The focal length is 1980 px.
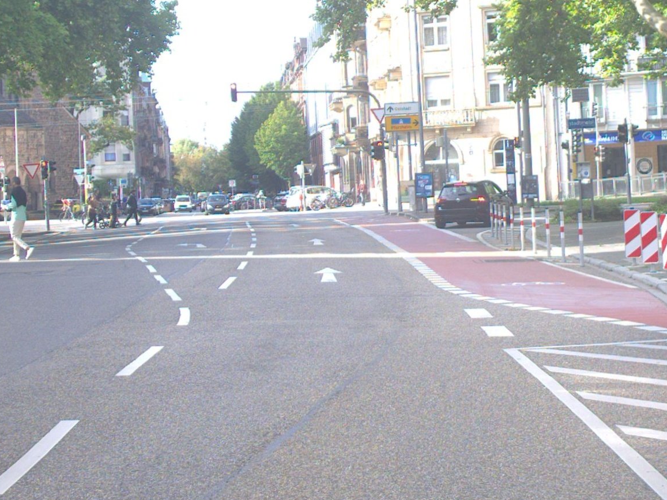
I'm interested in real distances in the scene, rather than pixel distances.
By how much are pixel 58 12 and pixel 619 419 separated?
53.7m

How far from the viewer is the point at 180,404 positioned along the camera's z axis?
13.6m

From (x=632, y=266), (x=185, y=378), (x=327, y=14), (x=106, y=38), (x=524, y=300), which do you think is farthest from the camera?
(x=106, y=38)

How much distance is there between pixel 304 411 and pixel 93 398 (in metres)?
1.74

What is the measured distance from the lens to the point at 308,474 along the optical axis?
1025cm

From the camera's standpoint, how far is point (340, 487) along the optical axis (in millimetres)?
9872

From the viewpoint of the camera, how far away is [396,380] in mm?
14961

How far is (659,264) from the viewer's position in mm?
31222

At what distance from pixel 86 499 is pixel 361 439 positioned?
93.8 inches

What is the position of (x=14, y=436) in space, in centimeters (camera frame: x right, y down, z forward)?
(-194, 112, 1206)

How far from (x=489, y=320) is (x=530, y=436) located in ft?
32.7

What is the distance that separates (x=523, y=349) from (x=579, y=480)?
7.53 meters

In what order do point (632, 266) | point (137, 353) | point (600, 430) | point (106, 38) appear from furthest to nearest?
point (106, 38)
point (632, 266)
point (137, 353)
point (600, 430)

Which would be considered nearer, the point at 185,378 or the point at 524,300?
the point at 185,378

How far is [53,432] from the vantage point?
40.1ft

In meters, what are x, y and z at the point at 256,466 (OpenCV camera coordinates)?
(-0.41, 1.16, 10.66)

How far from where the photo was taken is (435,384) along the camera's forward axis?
14.8 meters

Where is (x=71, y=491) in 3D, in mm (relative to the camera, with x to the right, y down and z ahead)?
(-1307, 1198, 9905)

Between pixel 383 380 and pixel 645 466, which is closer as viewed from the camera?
pixel 645 466

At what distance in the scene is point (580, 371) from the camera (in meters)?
15.5

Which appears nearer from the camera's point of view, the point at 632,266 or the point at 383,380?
the point at 383,380

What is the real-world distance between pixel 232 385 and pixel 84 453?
11.6 feet

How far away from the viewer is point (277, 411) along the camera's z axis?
1300 cm
